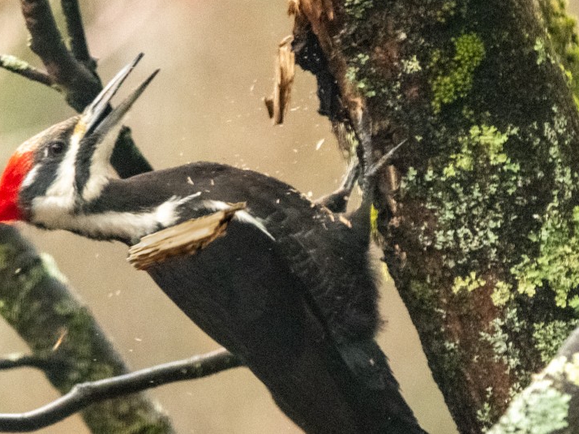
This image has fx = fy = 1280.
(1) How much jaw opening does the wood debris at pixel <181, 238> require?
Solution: 17 millimeters
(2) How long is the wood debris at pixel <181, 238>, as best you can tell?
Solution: 66 millimeters
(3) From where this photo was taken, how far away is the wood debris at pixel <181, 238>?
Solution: 658 millimeters
